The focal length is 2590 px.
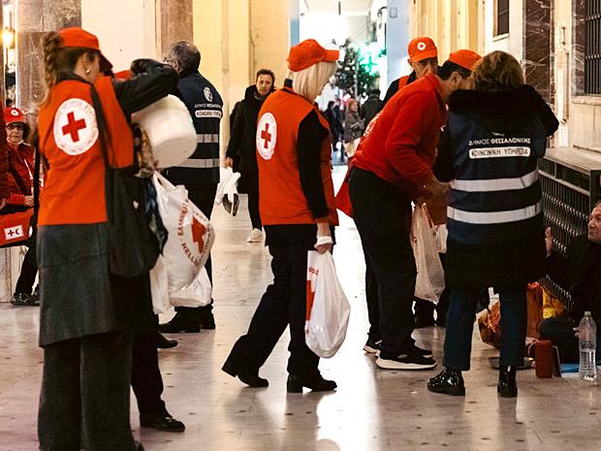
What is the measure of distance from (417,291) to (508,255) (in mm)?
3116

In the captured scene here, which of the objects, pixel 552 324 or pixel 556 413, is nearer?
pixel 556 413

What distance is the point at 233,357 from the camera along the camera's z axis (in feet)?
45.0

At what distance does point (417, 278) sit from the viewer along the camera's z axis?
15910 millimetres

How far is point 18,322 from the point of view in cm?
1829

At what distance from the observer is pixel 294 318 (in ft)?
44.0

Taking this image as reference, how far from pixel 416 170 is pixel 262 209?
3.05ft

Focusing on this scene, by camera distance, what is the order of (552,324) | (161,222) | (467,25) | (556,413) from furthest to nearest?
(467,25), (552,324), (556,413), (161,222)

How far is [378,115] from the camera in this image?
48.5 feet

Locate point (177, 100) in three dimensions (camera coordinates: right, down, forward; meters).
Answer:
(-0.50, -0.50, 10.48)

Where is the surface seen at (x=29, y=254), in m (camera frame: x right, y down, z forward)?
(-2.04, 0.22, 19.59)

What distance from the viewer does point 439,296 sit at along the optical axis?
55.6 ft

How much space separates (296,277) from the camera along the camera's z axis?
1331cm

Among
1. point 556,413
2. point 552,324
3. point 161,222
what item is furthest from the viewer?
point 552,324

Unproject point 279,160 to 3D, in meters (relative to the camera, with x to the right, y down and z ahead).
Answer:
(-0.11, -0.33, 13.15)

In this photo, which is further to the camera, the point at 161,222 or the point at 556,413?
the point at 556,413

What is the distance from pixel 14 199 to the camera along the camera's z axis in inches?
780

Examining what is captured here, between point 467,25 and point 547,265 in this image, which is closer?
point 547,265

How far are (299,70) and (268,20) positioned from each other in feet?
182

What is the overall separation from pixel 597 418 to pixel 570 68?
9840 millimetres

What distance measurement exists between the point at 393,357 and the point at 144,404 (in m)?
2.90

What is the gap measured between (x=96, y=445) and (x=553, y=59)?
47.4ft

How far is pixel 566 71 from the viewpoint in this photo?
22.2m
